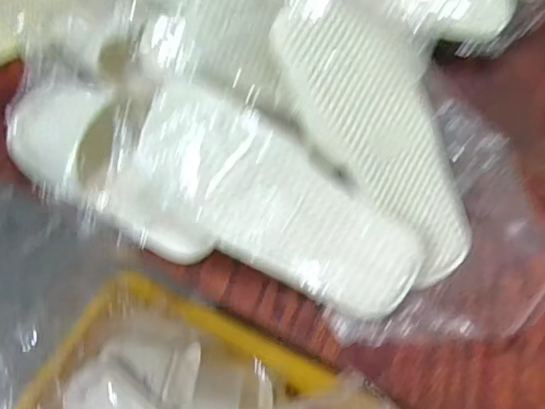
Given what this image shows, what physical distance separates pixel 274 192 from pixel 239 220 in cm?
4.1

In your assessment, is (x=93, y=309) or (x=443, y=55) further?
(x=93, y=309)

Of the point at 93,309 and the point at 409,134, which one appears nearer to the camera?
the point at 409,134

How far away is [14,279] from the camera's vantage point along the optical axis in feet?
3.792

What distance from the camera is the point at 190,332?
718 millimetres

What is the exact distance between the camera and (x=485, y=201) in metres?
0.467

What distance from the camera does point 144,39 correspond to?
19.40 inches

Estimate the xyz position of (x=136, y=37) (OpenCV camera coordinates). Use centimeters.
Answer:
(-13.5, -16.6, 49.0)

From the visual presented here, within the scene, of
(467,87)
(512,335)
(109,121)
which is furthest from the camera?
(467,87)

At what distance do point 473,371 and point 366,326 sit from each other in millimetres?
96

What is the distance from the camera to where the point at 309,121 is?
0.431 metres

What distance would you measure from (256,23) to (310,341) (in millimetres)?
293

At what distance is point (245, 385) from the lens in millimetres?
697

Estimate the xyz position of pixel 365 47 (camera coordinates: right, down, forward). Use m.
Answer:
(0.086, -0.146, 0.455)

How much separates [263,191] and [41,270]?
96.8 centimetres

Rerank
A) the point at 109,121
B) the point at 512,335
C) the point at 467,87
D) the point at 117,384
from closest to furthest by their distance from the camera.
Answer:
the point at 512,335, the point at 109,121, the point at 467,87, the point at 117,384

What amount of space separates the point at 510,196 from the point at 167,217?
0.323 meters

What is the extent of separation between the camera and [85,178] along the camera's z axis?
18.75 inches

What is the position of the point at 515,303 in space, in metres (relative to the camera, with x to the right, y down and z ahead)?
(0.217, 0.089, 0.439)

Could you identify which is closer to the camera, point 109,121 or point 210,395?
point 109,121

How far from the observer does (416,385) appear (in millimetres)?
410

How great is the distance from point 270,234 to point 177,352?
368 millimetres

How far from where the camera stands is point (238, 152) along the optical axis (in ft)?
1.407
